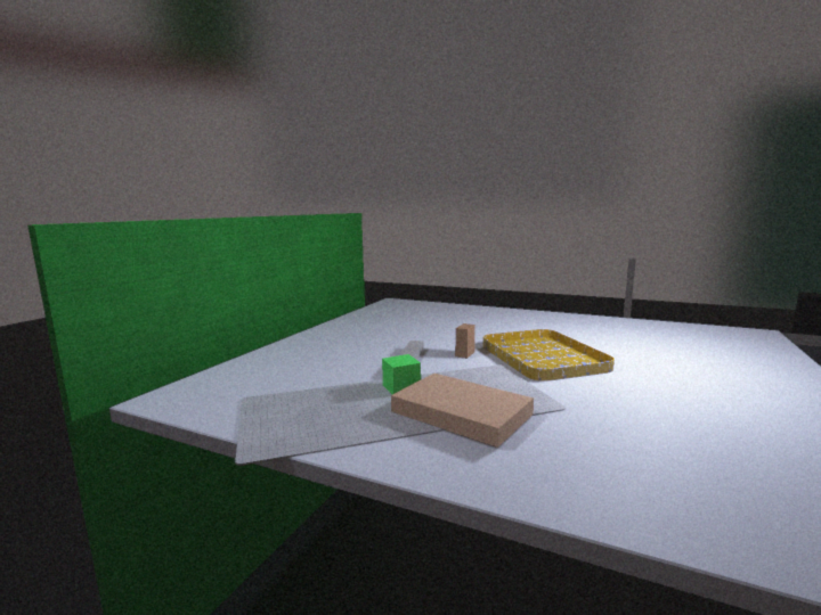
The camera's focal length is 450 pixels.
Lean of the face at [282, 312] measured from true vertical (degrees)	0
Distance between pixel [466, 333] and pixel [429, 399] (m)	0.29
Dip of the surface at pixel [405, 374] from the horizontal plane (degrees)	90
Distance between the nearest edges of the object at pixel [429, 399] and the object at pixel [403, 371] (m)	0.01
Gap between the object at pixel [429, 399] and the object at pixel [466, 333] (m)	0.18
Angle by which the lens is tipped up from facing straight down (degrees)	77
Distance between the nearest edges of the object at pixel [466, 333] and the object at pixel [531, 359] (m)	0.03
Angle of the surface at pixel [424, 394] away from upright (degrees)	90
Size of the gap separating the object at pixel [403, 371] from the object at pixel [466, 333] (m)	0.17
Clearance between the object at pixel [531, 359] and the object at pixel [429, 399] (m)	0.14
